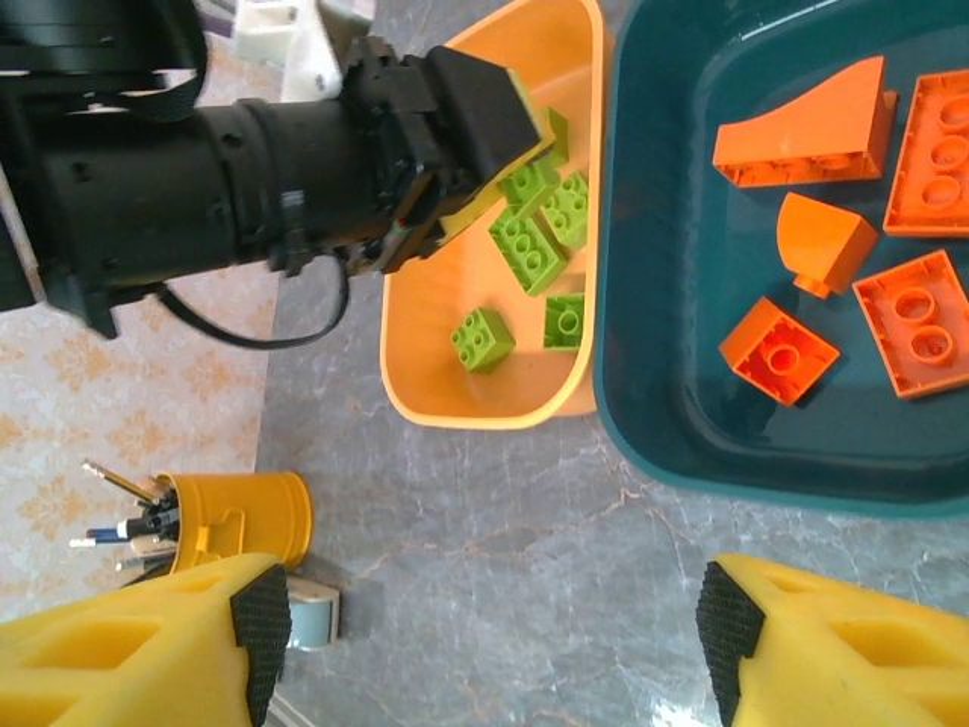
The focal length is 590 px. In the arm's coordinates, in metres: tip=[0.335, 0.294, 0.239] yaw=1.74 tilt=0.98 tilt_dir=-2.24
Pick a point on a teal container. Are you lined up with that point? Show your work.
Teal container: pixel (651, 426)
Where the gripper would land, going straight down: (861, 521)
Error right in the picture ≈ -0.068 m
Error up in the picture ≈ 0.041 m
Picture right, in the arm's axes = (cos(yaw), sin(yaw)) = (cos(1.74), sin(1.74)) = (-0.168, 0.986)
Picture up, in the arm's axes = (-sin(yaw), cos(yaw)) = (-0.986, -0.168)
Move = error right × picture right + error up × picture up = -0.068 × (-0.168, 0.986) + 0.041 × (-0.986, -0.168) = (-0.029, -0.074) m
New position = tip + move = (0.335, 0.294) + (-0.029, -0.074) = (0.306, 0.220) m
Distance to move = √((-0.029)² + (-0.074)²) = 0.079 m
Lined up (within 0.02 m)? 0.079 ≥ 0.02, so no
